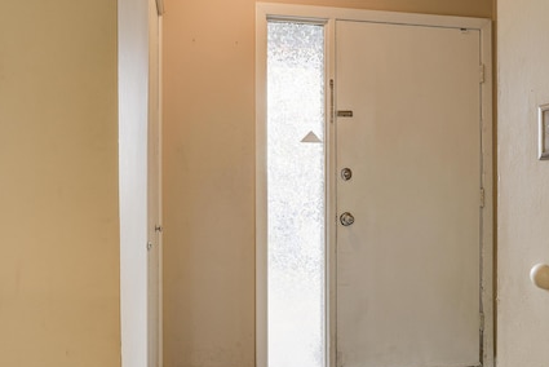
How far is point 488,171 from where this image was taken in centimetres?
227

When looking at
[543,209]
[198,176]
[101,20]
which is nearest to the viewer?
[101,20]

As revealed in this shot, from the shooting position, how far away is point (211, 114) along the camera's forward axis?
6.26 feet

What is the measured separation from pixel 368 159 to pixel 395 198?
29cm

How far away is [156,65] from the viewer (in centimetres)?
170

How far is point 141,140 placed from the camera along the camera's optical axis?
115 centimetres

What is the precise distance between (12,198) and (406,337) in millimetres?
2148

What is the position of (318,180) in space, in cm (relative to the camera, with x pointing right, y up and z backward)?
(25, 1, -208)

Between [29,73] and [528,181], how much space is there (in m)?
1.16

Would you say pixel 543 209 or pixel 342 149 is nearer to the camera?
pixel 543 209

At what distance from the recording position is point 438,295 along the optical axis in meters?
2.16

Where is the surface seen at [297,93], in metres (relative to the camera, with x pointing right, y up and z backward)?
(0.13, 0.52, -2.07)

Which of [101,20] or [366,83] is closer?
[101,20]

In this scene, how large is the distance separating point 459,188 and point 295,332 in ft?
4.39

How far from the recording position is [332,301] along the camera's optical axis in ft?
6.56

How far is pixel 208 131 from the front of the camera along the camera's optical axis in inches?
75.0

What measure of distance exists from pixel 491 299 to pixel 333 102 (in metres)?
1.57

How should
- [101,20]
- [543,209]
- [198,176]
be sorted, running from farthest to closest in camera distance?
[198,176] → [543,209] → [101,20]

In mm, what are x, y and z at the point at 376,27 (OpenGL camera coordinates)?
(588, 906, -2140)

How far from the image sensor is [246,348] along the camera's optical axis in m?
1.89

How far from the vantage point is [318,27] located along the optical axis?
210 centimetres

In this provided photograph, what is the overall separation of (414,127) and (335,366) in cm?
149
